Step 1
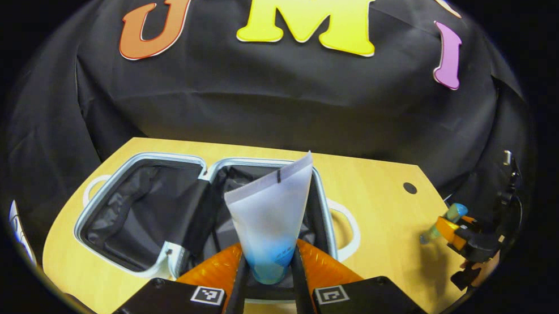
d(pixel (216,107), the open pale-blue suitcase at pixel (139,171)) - 11 inches
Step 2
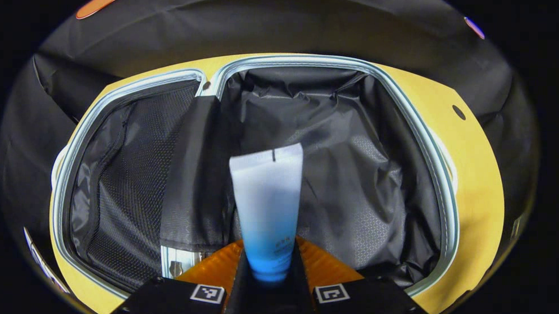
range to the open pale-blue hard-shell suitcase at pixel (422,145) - 5 inches
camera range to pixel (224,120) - 7 inches
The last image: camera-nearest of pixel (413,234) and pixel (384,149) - Pixel (413,234)
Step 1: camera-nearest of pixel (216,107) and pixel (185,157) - Pixel (185,157)
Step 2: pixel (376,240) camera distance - 5 inches
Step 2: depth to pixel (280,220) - 3 inches
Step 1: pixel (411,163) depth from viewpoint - 21 inches
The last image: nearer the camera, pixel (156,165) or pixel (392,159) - Pixel (156,165)
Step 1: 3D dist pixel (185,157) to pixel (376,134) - 20 inches
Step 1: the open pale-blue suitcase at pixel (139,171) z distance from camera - 13 inches
